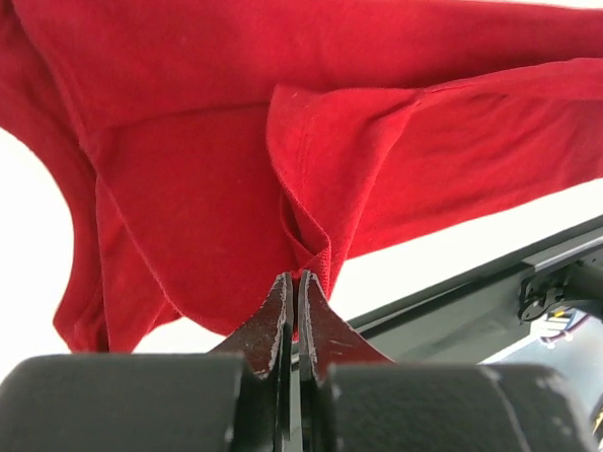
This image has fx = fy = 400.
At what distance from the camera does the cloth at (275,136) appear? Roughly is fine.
Looks like 28 centimeters.
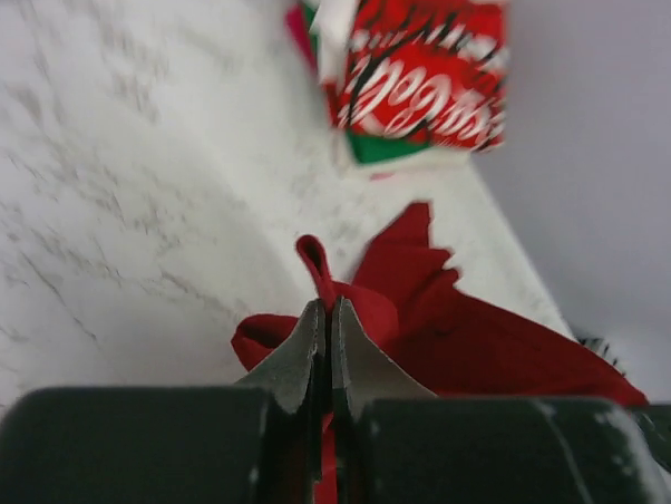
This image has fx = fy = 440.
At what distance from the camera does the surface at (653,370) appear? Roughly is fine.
Looks like 69 centimeters.
